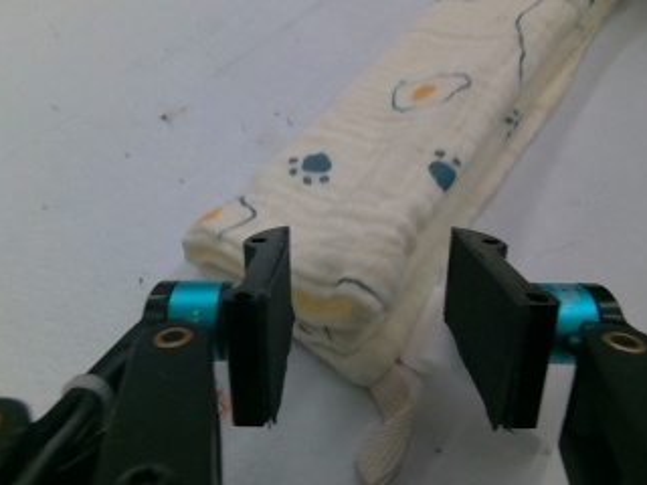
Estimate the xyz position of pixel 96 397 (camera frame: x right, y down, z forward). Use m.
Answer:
(-0.033, 0.022, 0.064)

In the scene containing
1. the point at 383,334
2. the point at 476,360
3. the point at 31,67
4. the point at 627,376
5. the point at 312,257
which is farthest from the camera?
the point at 31,67

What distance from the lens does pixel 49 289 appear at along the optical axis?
6.02 inches

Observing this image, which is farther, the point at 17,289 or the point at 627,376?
the point at 17,289

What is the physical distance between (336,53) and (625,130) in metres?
0.142

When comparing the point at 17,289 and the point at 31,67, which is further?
the point at 31,67

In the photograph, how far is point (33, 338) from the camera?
0.143 meters

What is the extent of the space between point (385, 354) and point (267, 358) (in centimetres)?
6.3

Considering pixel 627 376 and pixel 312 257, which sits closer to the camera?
pixel 627 376

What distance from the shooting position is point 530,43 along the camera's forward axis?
0.179 m

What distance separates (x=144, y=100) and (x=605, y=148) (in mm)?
211

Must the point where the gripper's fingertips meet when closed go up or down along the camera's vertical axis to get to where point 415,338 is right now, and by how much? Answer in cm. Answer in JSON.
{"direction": "down", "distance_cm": 2.3}

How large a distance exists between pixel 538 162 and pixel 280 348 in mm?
147

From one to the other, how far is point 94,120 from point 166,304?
165mm

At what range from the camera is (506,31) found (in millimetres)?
182

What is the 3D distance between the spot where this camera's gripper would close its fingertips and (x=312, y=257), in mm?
15

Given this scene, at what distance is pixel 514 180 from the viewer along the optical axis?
0.573 feet

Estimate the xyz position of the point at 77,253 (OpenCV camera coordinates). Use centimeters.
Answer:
(-9.0, 0.4, 16.1)

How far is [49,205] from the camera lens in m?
0.176

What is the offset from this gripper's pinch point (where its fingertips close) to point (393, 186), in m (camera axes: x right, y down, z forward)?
(0.009, -0.023, 0.011)

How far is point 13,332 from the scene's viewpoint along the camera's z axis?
144mm

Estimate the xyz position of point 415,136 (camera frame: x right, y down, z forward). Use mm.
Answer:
(30, -35, 144)

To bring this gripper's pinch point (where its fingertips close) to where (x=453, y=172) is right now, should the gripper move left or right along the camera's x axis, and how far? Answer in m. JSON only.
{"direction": "right", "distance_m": 0.028}

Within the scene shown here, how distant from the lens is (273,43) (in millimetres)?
240

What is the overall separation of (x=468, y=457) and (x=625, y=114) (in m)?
0.171

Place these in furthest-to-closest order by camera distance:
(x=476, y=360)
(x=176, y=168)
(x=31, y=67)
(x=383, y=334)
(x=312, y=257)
(x=31, y=67) → (x=176, y=168) → (x=383, y=334) → (x=312, y=257) → (x=476, y=360)

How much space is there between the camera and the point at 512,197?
0.170 metres
